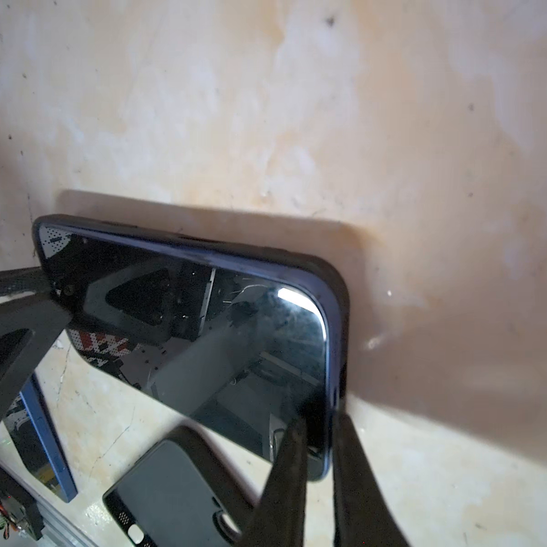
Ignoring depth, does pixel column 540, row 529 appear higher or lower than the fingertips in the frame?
lower
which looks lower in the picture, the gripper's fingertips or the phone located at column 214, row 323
the gripper's fingertips
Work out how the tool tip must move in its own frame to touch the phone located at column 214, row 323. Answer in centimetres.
3.4 to the left / 2.5 up / 2.2 forward
